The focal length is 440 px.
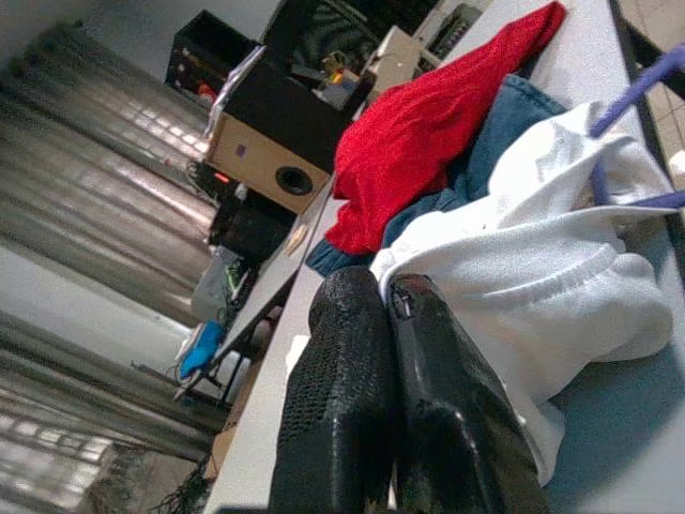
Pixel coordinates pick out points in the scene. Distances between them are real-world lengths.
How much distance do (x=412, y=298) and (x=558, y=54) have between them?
1.350ft

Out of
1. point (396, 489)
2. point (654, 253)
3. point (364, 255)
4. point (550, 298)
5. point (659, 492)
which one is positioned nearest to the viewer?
point (396, 489)

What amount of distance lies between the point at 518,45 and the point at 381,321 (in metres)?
0.445

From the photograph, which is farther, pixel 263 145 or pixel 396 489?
pixel 263 145

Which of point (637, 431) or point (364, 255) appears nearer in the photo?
point (637, 431)

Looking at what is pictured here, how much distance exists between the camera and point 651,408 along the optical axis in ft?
0.550

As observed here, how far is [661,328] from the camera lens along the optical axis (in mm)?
160

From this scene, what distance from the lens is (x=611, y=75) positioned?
1.003 feet

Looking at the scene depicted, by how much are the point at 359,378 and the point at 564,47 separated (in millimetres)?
432

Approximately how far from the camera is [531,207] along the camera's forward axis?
0.169 metres

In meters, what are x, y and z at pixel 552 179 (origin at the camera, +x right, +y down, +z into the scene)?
(0.081, -0.030, 0.168)

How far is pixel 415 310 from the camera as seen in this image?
0.242ft

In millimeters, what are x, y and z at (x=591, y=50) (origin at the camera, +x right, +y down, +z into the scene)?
(197, -165, 345)

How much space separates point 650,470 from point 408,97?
1.234 ft

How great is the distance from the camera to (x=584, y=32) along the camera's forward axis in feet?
1.208

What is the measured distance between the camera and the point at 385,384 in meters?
0.061

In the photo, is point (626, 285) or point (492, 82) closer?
point (626, 285)

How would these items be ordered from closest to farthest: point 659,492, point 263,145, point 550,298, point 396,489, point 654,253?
1. point 396,489
2. point 550,298
3. point 659,492
4. point 654,253
5. point 263,145

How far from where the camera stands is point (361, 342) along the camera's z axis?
0.067 metres

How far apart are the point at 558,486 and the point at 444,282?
0.137 meters

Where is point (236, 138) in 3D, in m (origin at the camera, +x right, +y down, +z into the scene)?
(-0.320, -0.338, 1.248)

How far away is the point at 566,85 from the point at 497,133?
64 millimetres

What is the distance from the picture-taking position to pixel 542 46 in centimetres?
42.4
